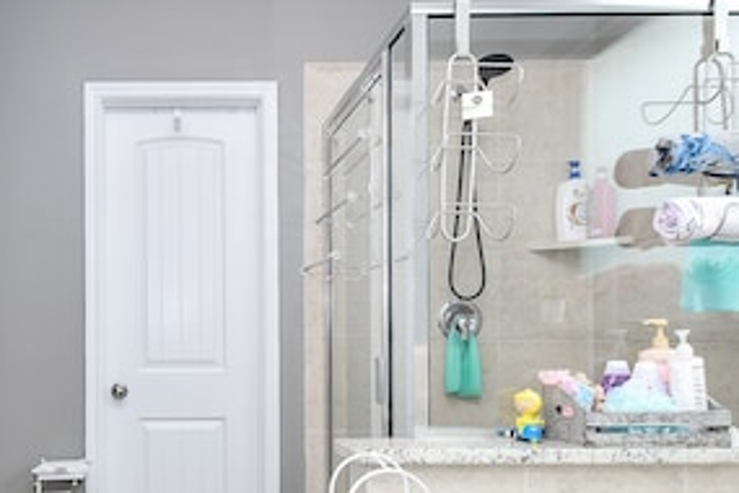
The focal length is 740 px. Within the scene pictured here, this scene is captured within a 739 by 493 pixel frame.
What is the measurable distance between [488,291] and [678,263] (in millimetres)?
470

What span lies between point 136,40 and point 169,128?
37 cm

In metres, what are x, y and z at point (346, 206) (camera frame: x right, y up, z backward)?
(-0.10, 0.13, -2.63)

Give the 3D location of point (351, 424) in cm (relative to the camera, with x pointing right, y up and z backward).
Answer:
(-7, -61, -255)

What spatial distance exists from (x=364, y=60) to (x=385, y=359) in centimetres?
143

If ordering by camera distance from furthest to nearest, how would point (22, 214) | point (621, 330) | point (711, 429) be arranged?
point (22, 214), point (621, 330), point (711, 429)

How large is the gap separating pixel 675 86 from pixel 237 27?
1.59 m

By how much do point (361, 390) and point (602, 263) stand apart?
79 cm

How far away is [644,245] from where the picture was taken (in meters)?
2.22

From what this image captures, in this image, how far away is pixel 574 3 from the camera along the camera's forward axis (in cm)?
212

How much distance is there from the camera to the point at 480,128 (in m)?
2.14

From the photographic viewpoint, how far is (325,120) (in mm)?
3046

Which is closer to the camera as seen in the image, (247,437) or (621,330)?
(621,330)

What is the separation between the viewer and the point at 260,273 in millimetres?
2981

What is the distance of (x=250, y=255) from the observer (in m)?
3.01

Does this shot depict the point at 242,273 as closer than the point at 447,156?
No

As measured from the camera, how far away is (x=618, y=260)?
7.55ft

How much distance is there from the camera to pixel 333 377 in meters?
2.87

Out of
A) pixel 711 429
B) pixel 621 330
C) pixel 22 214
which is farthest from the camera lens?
pixel 22 214

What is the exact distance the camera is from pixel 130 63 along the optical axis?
9.52 feet

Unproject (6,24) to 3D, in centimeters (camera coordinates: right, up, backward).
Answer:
(-145, 89, -279)

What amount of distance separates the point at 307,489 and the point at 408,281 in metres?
1.31
